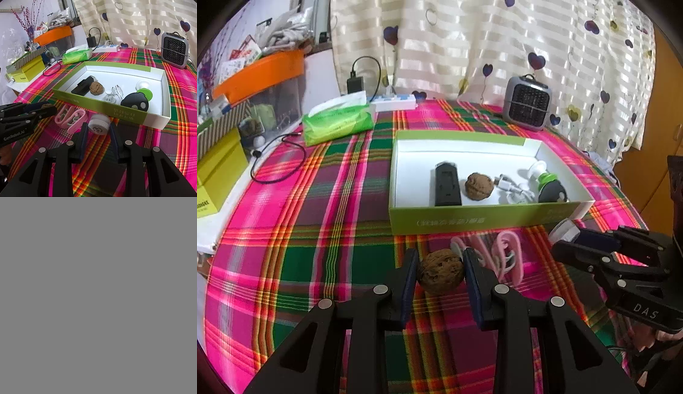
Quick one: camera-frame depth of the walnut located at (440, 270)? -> 10.1 centimeters
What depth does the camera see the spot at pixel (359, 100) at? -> 28.9 centimeters
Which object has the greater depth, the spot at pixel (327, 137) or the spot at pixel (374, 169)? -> the spot at pixel (327, 137)
